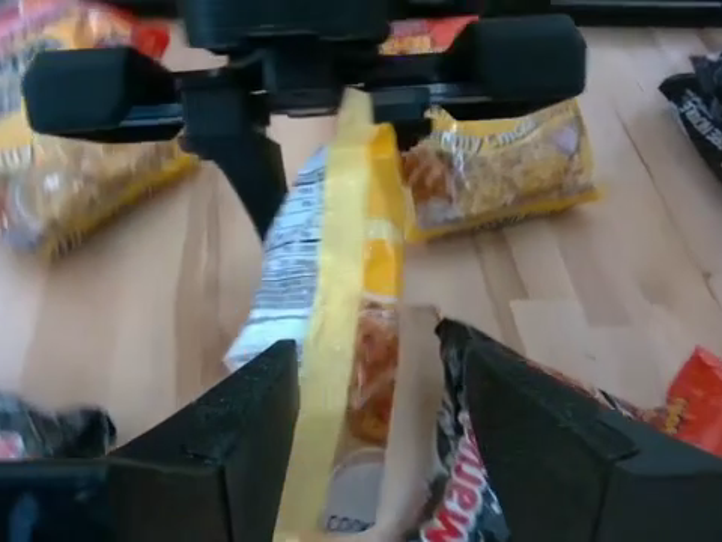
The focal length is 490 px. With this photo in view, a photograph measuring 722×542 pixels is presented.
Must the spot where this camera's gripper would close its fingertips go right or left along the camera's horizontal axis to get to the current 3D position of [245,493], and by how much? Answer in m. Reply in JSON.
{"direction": "left", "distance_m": 0.021}

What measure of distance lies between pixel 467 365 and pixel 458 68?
11.6 centimetres

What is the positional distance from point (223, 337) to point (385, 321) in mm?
159

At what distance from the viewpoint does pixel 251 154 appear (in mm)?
170

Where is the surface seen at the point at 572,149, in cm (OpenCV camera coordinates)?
(13.0, -7.5, 30.6)

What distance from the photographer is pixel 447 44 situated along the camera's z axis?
0.352m

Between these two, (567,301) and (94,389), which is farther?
(567,301)

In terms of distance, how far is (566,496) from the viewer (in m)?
0.068

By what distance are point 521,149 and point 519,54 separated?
0.146 meters

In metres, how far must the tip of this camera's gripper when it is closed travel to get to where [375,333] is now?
0.009

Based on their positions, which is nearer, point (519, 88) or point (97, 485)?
point (97, 485)

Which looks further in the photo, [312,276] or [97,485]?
[312,276]

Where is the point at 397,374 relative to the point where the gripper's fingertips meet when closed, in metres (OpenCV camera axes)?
(0.014, 0.034, 0.147)

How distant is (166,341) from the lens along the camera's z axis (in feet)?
0.823

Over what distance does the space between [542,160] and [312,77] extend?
184 mm

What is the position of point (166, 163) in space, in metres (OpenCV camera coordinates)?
(-0.120, -0.066, 0.293)

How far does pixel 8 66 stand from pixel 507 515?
1.073 ft

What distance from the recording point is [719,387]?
0.198m

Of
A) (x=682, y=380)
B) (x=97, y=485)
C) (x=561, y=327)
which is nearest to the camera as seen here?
(x=97, y=485)

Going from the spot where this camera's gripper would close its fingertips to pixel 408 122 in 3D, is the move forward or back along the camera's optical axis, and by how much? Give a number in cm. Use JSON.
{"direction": "forward", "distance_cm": 5.9}

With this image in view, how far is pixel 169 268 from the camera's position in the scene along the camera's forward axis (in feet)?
0.901

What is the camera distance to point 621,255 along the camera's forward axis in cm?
31.6

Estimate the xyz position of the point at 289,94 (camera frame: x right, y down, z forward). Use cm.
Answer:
(-2.5, -6.1, 16.7)

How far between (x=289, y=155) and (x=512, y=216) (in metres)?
0.151

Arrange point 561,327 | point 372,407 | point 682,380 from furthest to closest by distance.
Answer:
point 561,327 > point 682,380 > point 372,407

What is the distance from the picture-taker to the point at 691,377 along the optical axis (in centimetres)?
20.8

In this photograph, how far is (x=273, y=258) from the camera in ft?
0.450
